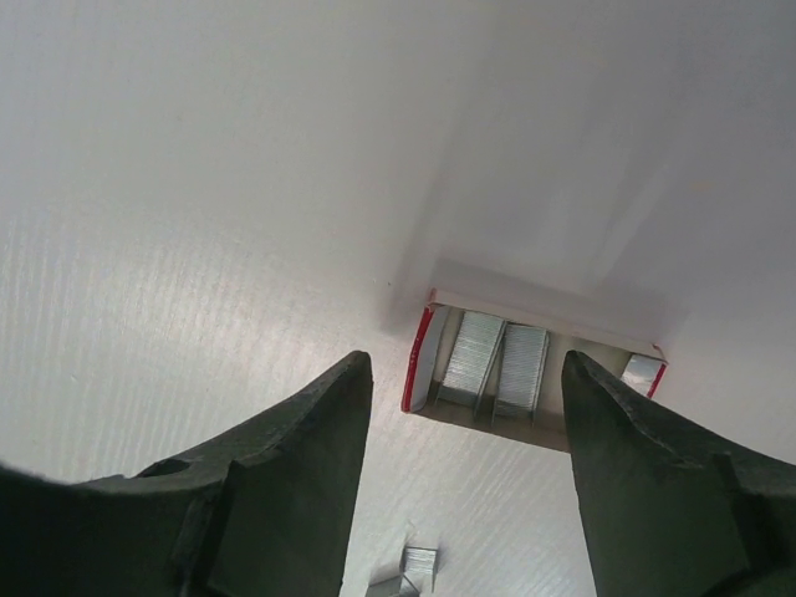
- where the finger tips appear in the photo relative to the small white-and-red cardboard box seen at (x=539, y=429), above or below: above
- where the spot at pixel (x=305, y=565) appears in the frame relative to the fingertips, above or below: below
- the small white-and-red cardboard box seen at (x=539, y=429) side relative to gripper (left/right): right
